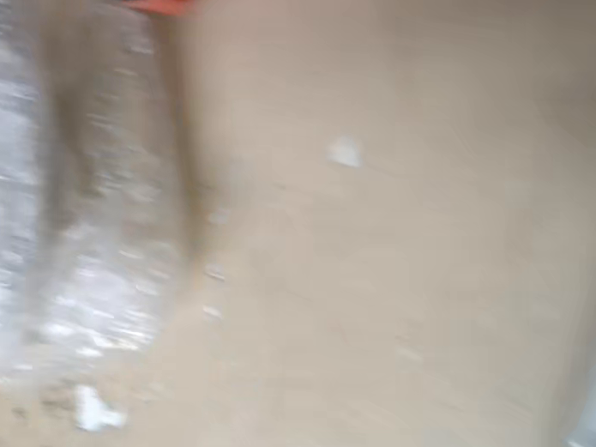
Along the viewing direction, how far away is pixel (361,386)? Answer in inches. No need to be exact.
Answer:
about 8 in
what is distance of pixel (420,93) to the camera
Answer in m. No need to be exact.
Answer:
about 0.20 m
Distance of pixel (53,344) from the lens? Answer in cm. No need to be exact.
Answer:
about 21 cm
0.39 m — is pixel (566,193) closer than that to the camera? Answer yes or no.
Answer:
yes
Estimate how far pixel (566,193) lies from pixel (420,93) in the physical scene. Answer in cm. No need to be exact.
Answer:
about 5 cm
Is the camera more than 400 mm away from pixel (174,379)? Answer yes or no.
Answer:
no
